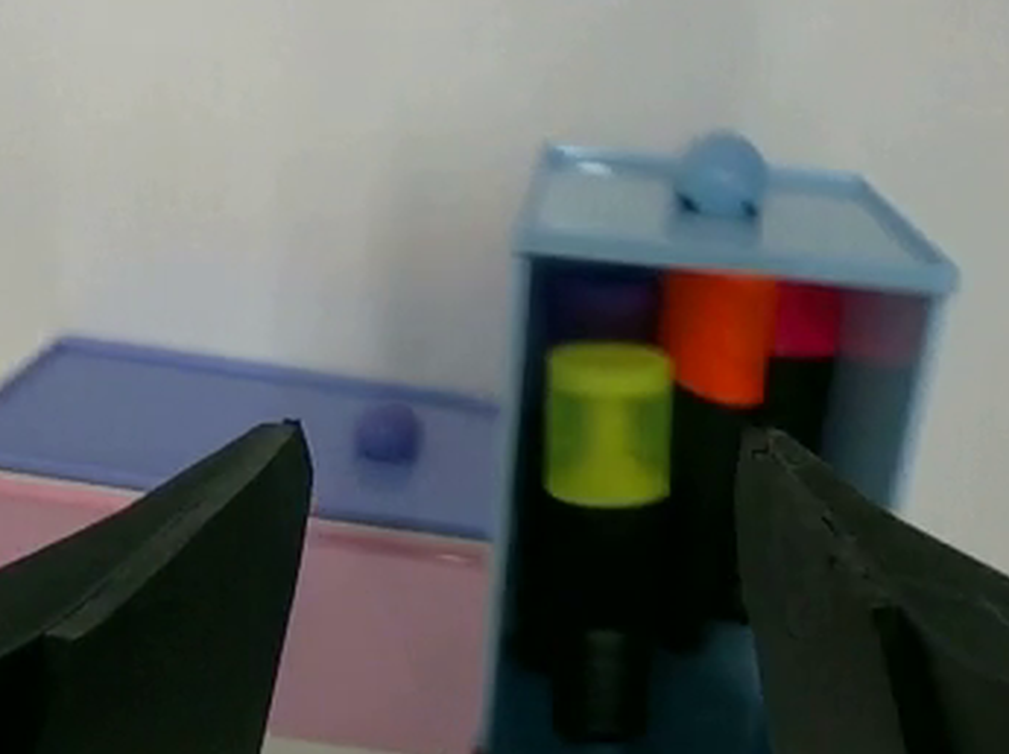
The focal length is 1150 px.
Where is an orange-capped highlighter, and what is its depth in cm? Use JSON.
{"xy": [717, 311], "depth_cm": 23.6}
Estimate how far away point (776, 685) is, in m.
0.122
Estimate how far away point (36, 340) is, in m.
0.363
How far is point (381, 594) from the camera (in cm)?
26.8
